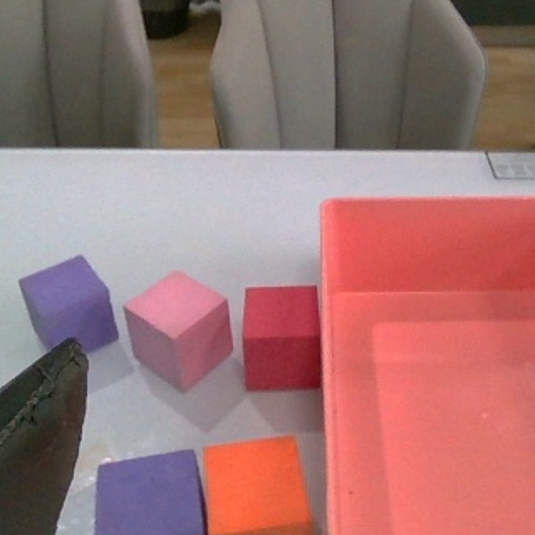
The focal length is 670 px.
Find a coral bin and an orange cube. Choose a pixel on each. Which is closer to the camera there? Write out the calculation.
Coral bin: at (492, 324), depth ≈ 60.5 cm
Orange cube: at (260, 525), depth ≈ 38.2 cm
Depths: 38.2 < 60.5
Closer: orange cube
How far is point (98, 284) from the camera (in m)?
0.567
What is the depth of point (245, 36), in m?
1.034
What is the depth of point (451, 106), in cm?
107.3
